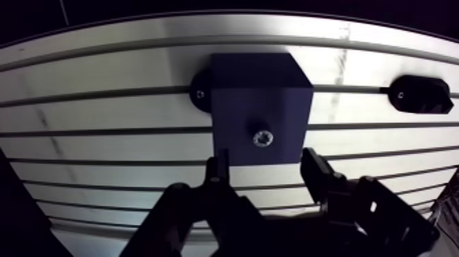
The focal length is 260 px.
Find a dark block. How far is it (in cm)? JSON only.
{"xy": [259, 82], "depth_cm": 18.5}
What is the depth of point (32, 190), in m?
0.36
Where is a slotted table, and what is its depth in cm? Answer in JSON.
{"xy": [102, 82], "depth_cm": 24.7}
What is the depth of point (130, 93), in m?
0.26
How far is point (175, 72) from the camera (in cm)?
24.4
